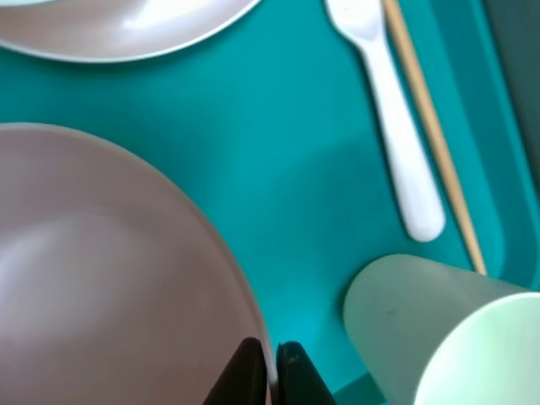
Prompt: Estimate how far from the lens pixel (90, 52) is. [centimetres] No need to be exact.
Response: 16 centimetres.

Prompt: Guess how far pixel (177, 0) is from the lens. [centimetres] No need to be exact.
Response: 18 centimetres.

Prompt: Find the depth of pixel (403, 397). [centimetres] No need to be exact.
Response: 15 centimetres.

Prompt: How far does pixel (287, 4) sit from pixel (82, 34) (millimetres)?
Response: 89 millimetres.

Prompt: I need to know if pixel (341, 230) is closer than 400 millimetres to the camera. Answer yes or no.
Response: Yes.

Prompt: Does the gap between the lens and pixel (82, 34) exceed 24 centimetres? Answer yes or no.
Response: No.

